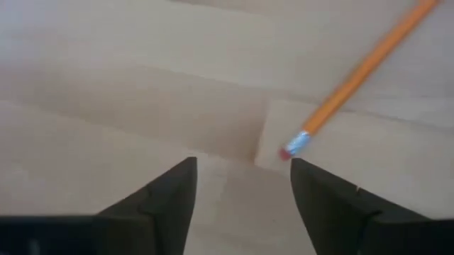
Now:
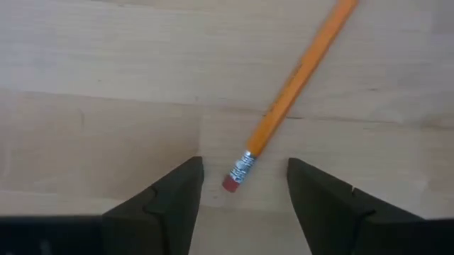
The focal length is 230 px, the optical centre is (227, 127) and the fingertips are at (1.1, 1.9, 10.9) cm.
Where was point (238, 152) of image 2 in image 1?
[295, 131]
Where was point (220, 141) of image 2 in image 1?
[282, 121]
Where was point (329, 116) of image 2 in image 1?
[378, 113]
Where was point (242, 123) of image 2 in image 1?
[302, 110]
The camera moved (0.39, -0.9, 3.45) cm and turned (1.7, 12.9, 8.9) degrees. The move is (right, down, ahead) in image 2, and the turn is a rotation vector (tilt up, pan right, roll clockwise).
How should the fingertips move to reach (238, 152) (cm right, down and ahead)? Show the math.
Same point in image 1: (295, 131)
Lens distortion: small
With the camera's turn undone = (295, 131) rotated by (-1.7, -12.9, -8.9) degrees = (242, 131)
Shift in y = 131 − 152 = -21 px
Pixels from centre = 131 − 127 = 4 px
Depth = (focal length × move down − pixels from centre × move ahead) ÷ shift = (230 × (-0.9) − 4 × 3.45) ÷ (-21) = (-207 − 13.8) ÷ (-21) = -220.8 ÷ (-21) = 10.5 cm
Right of the camera = (x − centre x) × depth ÷ focal length = (238 − 227) × 10.5 ÷ 230 = 0.5 cm
Down from the camera = (y − centre y) × depth ÷ focal length = (152 − 127) × 10.5 ÷ 230 = 1.1 cm
From the fingertips = (right, down, depth) − fingertips = (0.5, 1.1, 10.5) − (1.1, 1.9, 10.9) = (-0.6, -0.8, -0.4) cm
Is that point where the fingertips would close? yes
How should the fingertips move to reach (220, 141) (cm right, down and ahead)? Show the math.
Same point in image 1: (282, 121)
Lens distortion: small
With the camera's turn undone = (282, 121) rotated by (-1.7, -12.9, -8.9) degrees = (228, 124)
Shift in y = 124 − 141 = -17 px
Pixels from centre = 124 − 127 = -3 px
Depth = (focal length × move down − pixels from centre × move ahead) ÷ shift = (230 × (-0.9) − (-3) × 3.45) ÷ (-17) = (-207 − (-10.35)) ÷ (-17) = -196.65 ÷ (-17) = 11.6 cm
Right of the camera = (x − centre x) × depth ÷ focal length = (220 − 227) × 11.6 ÷ 230 = -0.4 cm
Down from the camera = (y − centre y) × depth ÷ focal length = (141 − 127) × 11.6 ÷ 230 = 0.7 cm
From the fingertips = (right, down, depth) − fingertips = (-0.4, 0.7, 11.6) − (1.1, 1.9, 10.9) = (-1.5, -1.2, 0.7) cm
Is that point where the fingertips would close? maybe
